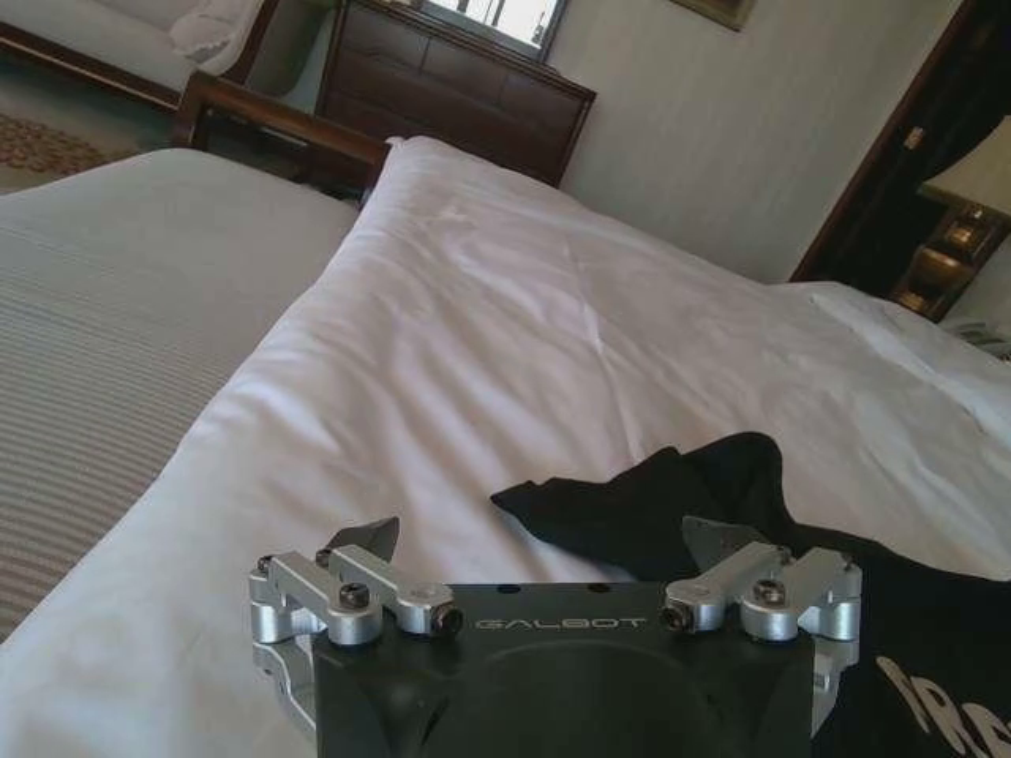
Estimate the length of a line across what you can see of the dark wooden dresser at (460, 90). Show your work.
Physical size: about 112.1 cm
Edges: (329, 56), (581, 123)
Size in the image = sqrt((581 - 329)^2 + (123 - 56)^2) = 261 px
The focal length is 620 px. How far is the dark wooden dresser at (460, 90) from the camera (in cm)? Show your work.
Depth = focal length * physical size / size in the image = 620 * 112.1 / 261 = 266.3 cm
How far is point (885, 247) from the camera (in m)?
3.336
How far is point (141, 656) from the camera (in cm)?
23.2
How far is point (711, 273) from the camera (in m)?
1.373
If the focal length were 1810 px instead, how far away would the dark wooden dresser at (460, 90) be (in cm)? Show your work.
Depth = focal length * physical size / size in the image = 1810 * 112.1 / 261 = 777.4 cm
